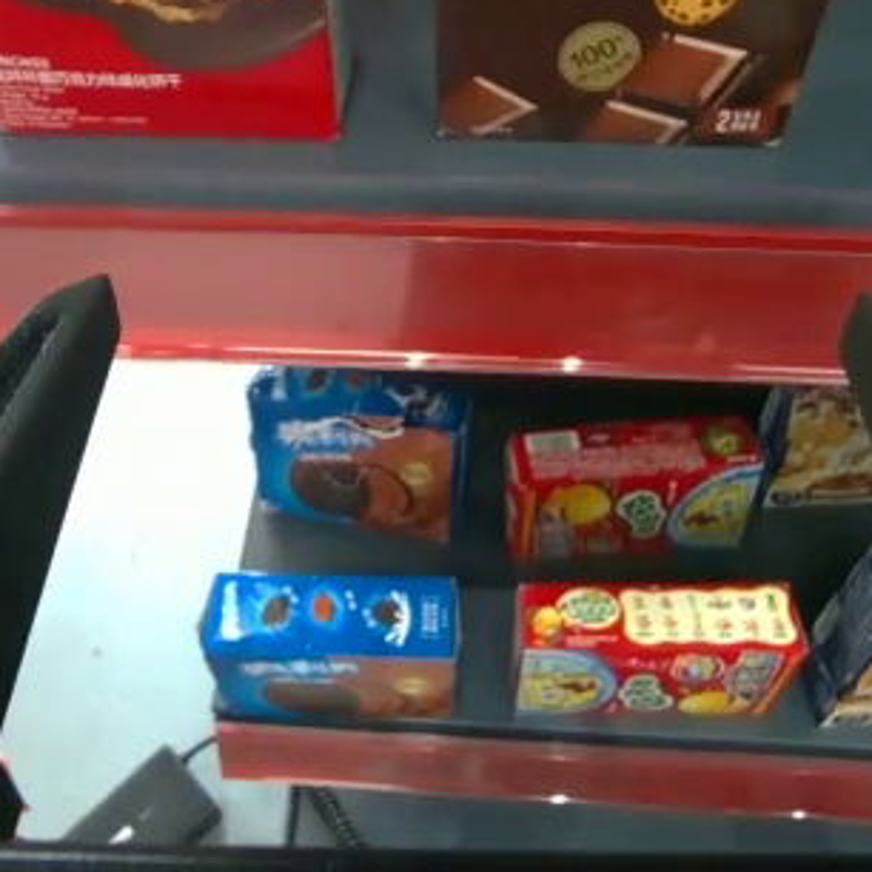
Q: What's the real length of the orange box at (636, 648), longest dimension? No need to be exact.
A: It's 15 cm long.
